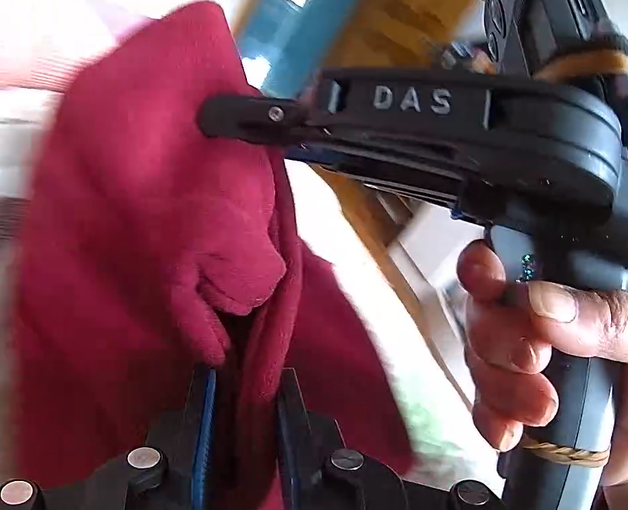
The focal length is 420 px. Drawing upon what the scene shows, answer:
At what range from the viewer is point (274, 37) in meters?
2.84

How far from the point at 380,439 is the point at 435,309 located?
4.793 ft

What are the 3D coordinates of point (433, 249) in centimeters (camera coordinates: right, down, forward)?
(50.0, -2.8, 169.4)

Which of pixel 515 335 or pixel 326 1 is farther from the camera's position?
pixel 326 1

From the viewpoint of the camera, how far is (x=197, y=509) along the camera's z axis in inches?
2.45

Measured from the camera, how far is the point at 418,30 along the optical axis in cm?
241.6

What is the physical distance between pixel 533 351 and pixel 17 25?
51.4cm

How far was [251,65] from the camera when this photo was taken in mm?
2936

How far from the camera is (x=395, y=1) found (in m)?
2.55

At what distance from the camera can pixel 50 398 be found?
14.0 cm

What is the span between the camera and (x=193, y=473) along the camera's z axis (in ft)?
0.23

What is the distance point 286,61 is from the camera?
3.04m

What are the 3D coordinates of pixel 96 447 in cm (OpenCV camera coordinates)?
(-8.6, 7.8, 13.8)

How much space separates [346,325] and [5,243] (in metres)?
0.27

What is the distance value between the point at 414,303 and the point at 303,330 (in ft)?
4.84

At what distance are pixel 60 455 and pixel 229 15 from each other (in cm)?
272.9

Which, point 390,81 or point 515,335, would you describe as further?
point 515,335

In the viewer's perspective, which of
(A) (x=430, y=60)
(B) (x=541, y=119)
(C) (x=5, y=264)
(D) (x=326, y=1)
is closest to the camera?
(B) (x=541, y=119)

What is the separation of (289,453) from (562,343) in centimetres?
8.9

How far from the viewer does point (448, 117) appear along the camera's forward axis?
8.5cm

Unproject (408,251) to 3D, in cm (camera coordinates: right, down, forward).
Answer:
(41.3, -1.9, 178.8)

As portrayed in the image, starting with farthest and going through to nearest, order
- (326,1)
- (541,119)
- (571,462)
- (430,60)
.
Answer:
(326,1)
(430,60)
(571,462)
(541,119)
